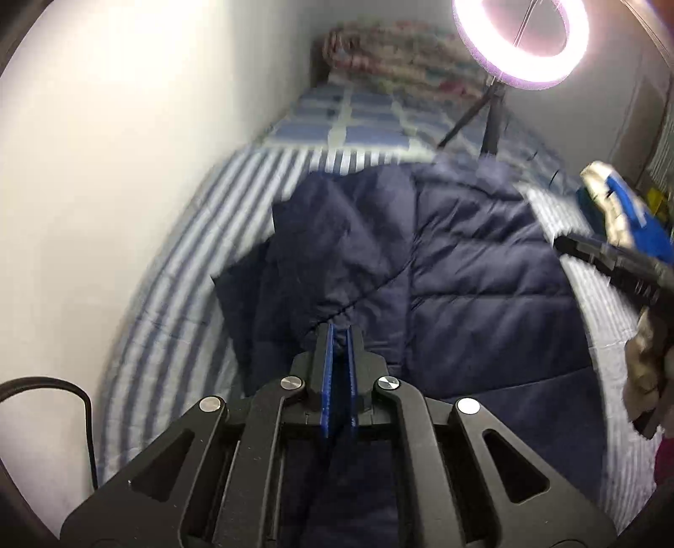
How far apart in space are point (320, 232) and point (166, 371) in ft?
0.533

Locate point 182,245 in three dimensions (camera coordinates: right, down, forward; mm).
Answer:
(-162, -24, 239)

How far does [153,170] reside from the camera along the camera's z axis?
0.214 m

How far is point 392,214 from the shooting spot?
19.1 cm

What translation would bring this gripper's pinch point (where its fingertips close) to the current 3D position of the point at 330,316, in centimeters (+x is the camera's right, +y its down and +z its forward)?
(-0.3, -0.7, 1.8)

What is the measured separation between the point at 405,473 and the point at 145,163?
0.305m

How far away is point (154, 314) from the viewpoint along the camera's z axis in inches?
7.40

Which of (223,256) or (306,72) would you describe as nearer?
(223,256)

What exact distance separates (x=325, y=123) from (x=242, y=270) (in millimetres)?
438

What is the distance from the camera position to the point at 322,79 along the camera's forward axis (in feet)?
2.657

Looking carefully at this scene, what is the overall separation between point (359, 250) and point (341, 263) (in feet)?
0.051

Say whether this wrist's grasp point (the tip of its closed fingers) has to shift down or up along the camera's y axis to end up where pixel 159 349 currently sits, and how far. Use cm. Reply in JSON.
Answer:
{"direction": "down", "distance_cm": 3.2}

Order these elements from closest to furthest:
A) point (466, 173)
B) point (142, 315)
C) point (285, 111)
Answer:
point (142, 315) < point (466, 173) < point (285, 111)

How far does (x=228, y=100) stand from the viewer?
325 mm

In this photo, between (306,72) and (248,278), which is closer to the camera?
(248,278)

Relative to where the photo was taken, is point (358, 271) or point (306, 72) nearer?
point (358, 271)

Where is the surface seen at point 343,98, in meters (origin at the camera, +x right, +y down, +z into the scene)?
(0.022, -0.509, 0.660)

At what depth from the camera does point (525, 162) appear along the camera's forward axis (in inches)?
20.34

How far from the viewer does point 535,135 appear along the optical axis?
2.584 ft

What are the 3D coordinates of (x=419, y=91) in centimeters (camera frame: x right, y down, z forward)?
(30.0, -64.1, 74.8)

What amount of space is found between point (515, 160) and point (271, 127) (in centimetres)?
59.8

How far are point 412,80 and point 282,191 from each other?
2.575 ft

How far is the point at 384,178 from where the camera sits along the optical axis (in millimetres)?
212

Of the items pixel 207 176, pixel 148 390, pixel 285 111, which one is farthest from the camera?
pixel 285 111

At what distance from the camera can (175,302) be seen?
19.8cm

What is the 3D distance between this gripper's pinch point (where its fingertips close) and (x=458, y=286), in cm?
10.7

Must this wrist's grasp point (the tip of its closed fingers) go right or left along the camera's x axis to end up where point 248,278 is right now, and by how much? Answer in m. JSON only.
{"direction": "left", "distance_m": 0.070}
